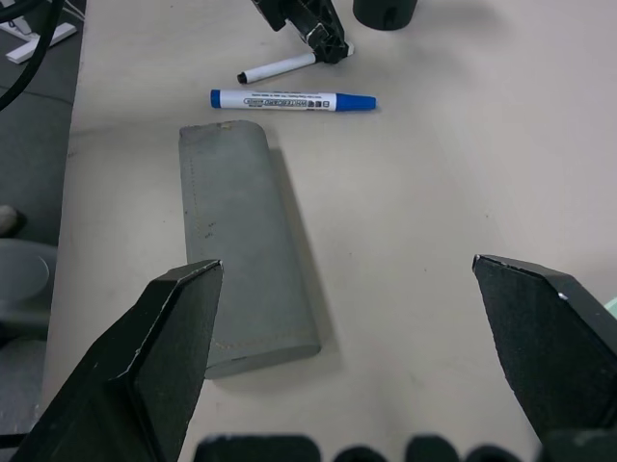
camera to the surface at (232, 143) distance pls
Roughly is fine. Write numbers in words. Twenty-five centimetres.
Can you measure the surface at (370, 90) to the surface at (386, 159)? Roughly is fine. Write numbers in words. Seven centimetres.
How much distance separates the camera from the surface at (222, 373)? Roughly is fine. Write numbers in words. Nineteen centimetres.
Which is closer: the surface at (370, 90), the surface at (239, 325)? The surface at (239, 325).
Estimate the camera's range to the surface at (271, 216). Roughly is fine. Write numbers in words. Twenty-three centimetres.
I'd like to know the distance between the surface at (222, 373) and the surface at (550, 282). Roughly is fine. Write numbers in words. Sixteen centimetres.
Give the depth of the surface at (550, 282) relative to the camera. Roughly is fine. Write numbers in words. Seven centimetres.
